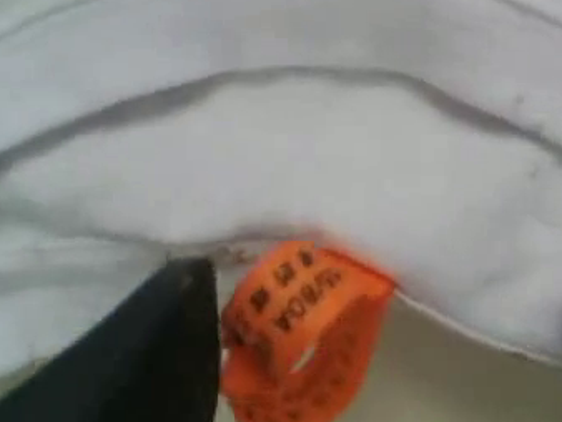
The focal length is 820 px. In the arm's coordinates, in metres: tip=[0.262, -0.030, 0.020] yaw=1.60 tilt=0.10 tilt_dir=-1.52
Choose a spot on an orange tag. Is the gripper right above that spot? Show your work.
Orange tag: pixel (303, 318)
Spot straight below the gripper: (416, 221)
Error right in the picture ≈ -0.017 m
Error up in the picture ≈ -0.010 m
Picture right, in the arm's axes = (cos(yaw), sin(yaw)) = (cos(1.60), sin(1.60)) = (-0.029, 1.000)
Picture up, in the arm's axes = (-sin(yaw), cos(yaw)) = (-1.000, -0.029)
Move = error right × picture right + error up × picture up = -0.017 × (-0.029, 1.000) + (-0.010) × (-1.000, -0.029) = (0.010, -0.017) m
New position = tip + move = (0.262, -0.030) + (0.010, -0.017) = (0.272, -0.047) m
Length of the move = √(0.010² + (-0.017)²) = 0.01972 m
Lined up (within 0.02 m)? 0.01972 < 0.02, so yes
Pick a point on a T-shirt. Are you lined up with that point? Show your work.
T-shirt: pixel (484, 10)
Spot straight below the gripper: (416, 221)
Error right in the picture ≈ 0.011 m
Error up in the picture ≈ 0.037 m
Picture right, in the arm's axes = (cos(yaw), sin(yaw)) = (cos(1.60), sin(1.60)) = (-0.029, 1.000)
Picture up, in the arm's axes = (-sin(yaw), cos(yaw)) = (-1.000, -0.029)
Move = error right × picture right + error up × picture up = 0.011 × (-0.029, 1.000) + 0.037 × (-1.000, -0.029) = (-0.037, 0.010) m
New position = tip + move = (0.262, -0.030) + (-0.037, 0.010) = (0.225, -0.020) m
Length of the move = √((-0.037)² + 0.010²) = 0.038 m
Lined up (within 0.02 m)? 0.038 ≥ 0.02, so no
